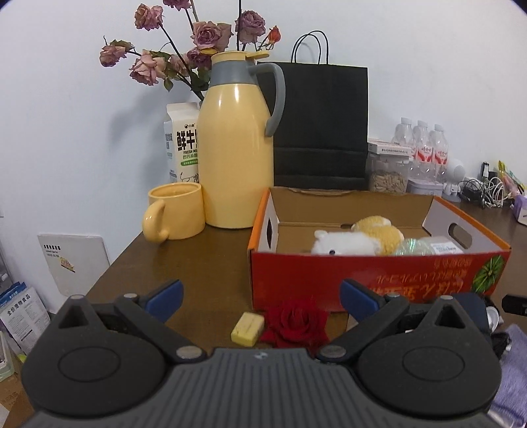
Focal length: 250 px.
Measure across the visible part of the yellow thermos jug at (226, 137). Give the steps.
True size: about 13.0 cm
Edges: (197, 133), (272, 144)
Apparent size = sqrt((272 - 197)^2 + (144 - 133)^2) = 76 px
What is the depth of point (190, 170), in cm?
48.4
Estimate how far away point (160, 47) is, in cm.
52.2
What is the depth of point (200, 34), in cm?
34.2
